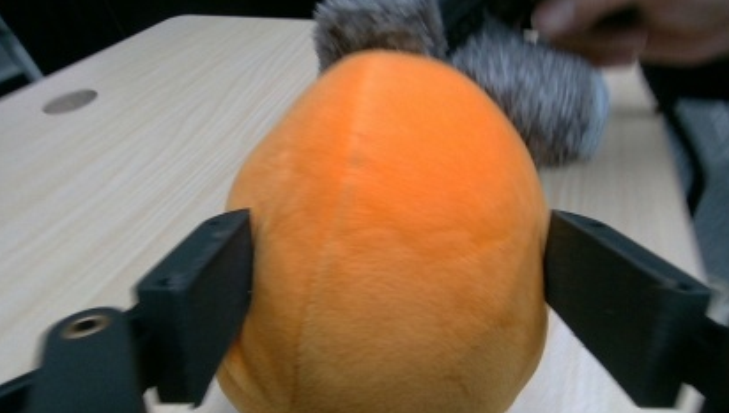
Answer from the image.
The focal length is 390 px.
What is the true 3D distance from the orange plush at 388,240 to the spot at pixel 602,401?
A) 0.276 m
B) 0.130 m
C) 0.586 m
B)

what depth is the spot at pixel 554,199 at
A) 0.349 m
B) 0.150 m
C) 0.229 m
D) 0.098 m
C)

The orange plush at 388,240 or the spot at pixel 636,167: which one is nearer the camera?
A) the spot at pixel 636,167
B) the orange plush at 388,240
B)

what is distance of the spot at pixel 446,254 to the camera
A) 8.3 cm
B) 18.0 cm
A)

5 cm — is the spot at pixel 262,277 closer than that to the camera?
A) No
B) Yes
A)

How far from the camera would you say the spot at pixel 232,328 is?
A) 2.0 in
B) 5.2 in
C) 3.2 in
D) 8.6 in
C)

